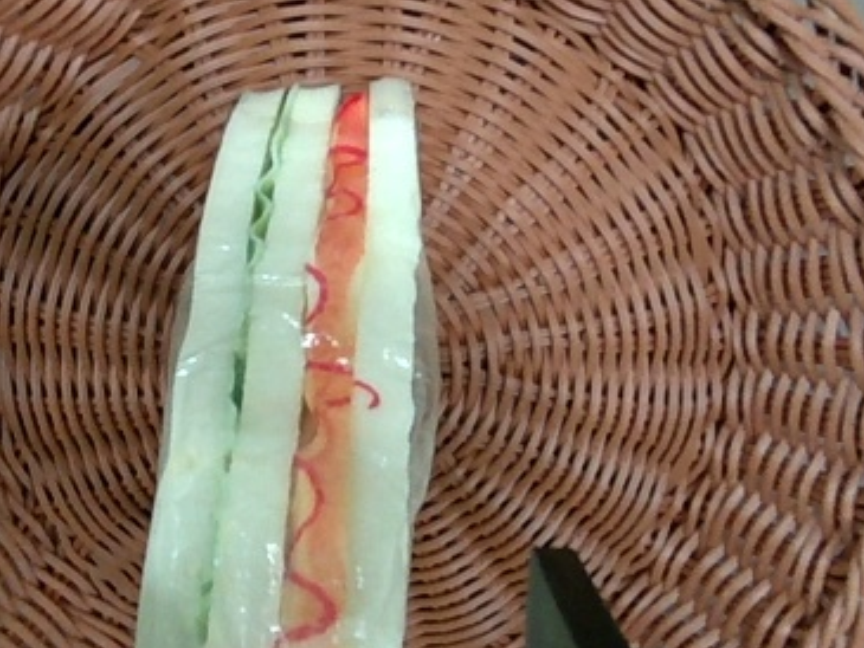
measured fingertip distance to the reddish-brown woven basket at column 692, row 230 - 16 centimetres
